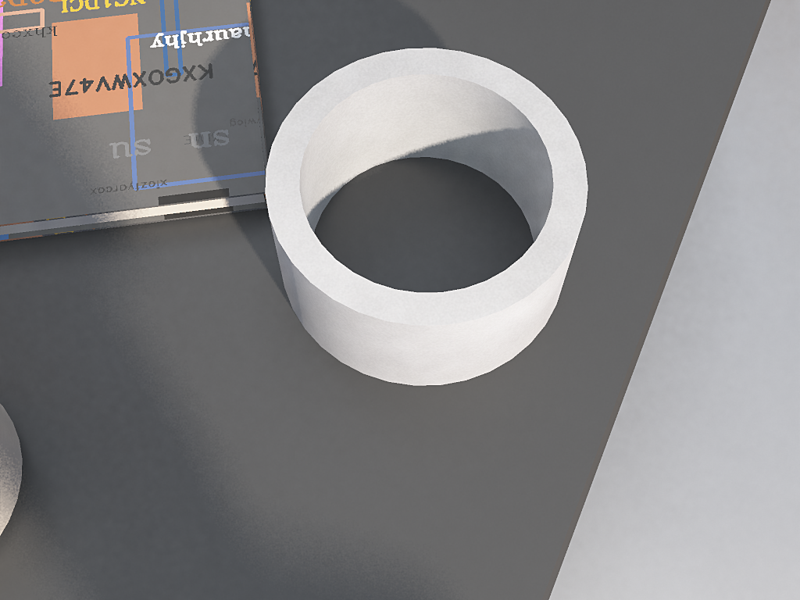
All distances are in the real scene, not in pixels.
[INFO] the spot at <367, 52> distance from the spot at <416, 283>: 0.097 meters
[INFO] the spot at <416, 283> distance from viewpoint: 0.364 meters
[INFO] closest to lens, the spot at <689, 266> or the spot at <471, 366>: the spot at <471, 366>
